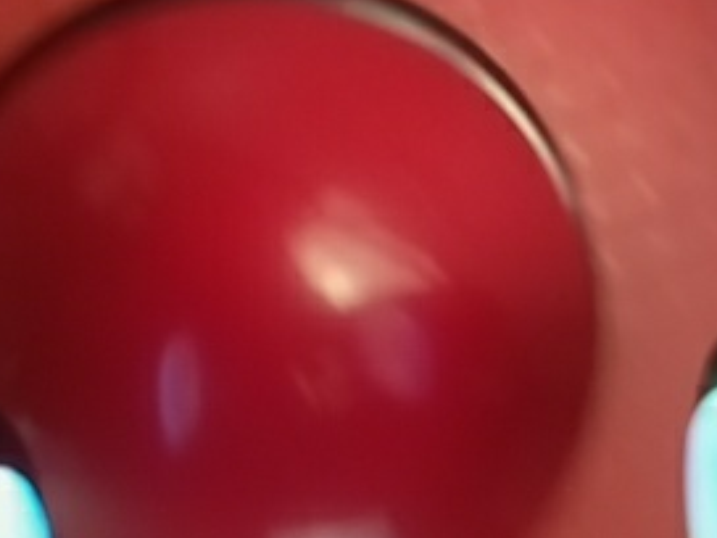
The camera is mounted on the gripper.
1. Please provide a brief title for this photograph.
Close-Up of a Glossy Rounded Object
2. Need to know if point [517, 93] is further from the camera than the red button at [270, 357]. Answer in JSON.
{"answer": true}
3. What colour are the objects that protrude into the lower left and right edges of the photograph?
They are a pale, bright cyan.
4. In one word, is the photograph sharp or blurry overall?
Blurry
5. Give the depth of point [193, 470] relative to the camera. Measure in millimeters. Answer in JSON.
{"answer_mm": 89}
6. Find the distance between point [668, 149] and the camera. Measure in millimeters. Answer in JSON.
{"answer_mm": 125}
